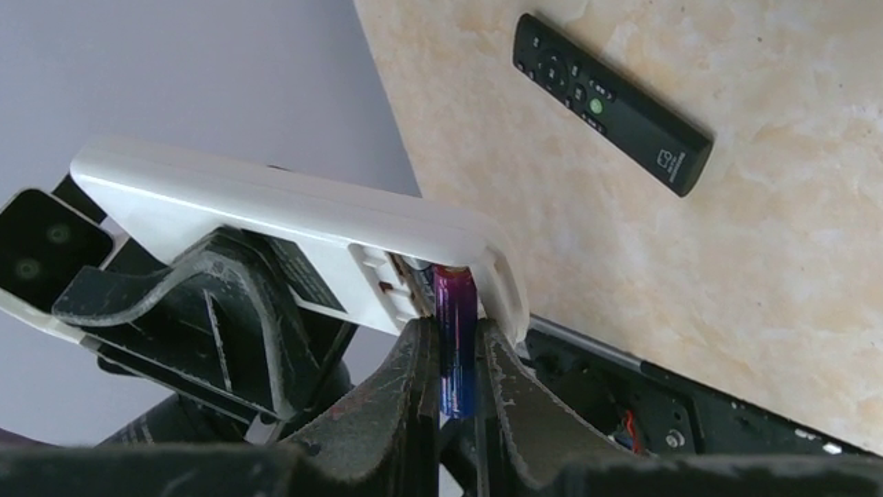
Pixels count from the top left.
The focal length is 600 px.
Assuming the lens faces north, is the purple-blue battery at (454, 288) west or east of the black remote? West.
Suppose a depth sensor read the purple-blue battery at (454, 288) as exactly as far away as the black remote, and the reading for the black remote was accurate. Was the reading for the purple-blue battery at (454, 288) too high or too low? Too high.
From the camera's view, which way should the black remote be slid if it is meant to get closer to the purple-blue battery at (454, 288) sideways: left or right? Left.
If a sonar at the camera pinged, whose echo would come back first, the black remote or the purple-blue battery at (454, 288)? The purple-blue battery.
